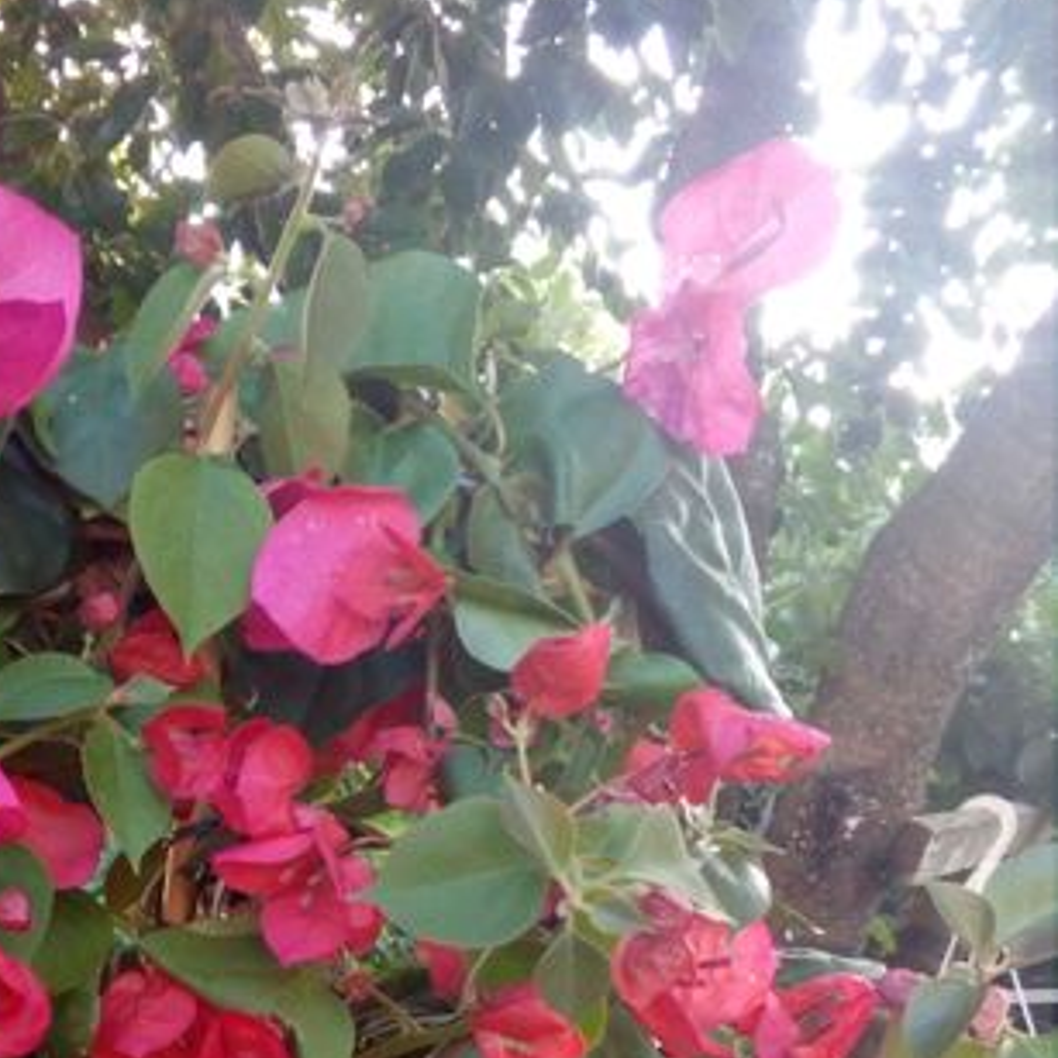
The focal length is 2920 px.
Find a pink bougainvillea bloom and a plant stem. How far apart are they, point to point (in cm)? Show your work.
Pink bougainvillea bloom: pixel (718, 287), depth ~ 74.9 cm
Plant stem: pixel (253, 329), depth ~ 71.5 cm
Gap in the image plane ~ 12.1 cm
Depth gap = 74.9 - 71.5 = 3.4 cm
Distance = sqrt(gap in the image plane**2 + depth gap**2) = sqrt(12.1**2 + 3.4**2) = 12.6 cm
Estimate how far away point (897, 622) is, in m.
1.19
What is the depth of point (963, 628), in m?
1.19
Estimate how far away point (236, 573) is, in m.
0.69
